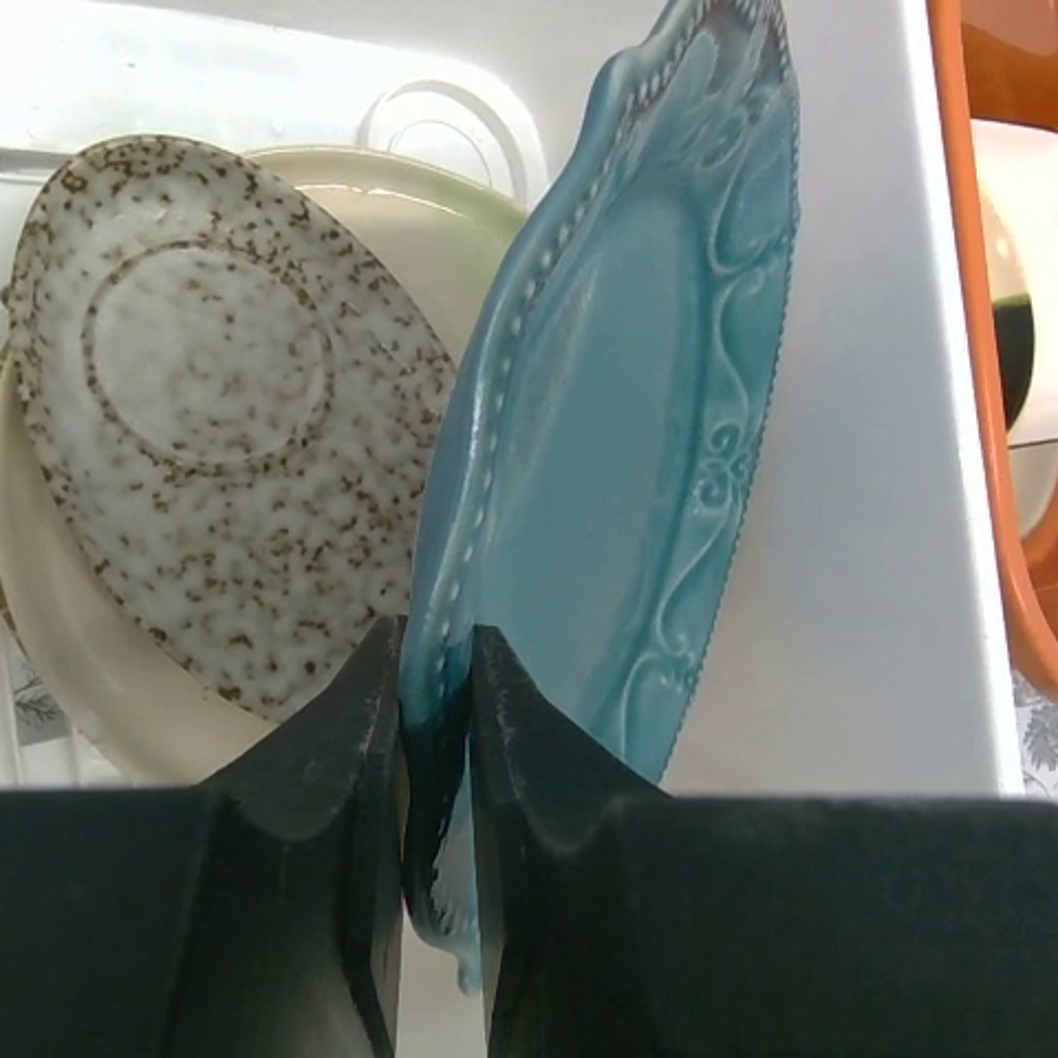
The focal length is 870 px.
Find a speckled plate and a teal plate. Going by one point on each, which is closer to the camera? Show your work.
Speckled plate: pixel (232, 373), depth: about 23.8 cm
Teal plate: pixel (609, 402), depth: about 18.7 cm
Compare the depths: 18.7 < 23.8
Closer: teal plate
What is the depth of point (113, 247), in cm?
23.1
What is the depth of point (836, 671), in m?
0.267
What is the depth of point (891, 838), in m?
0.033
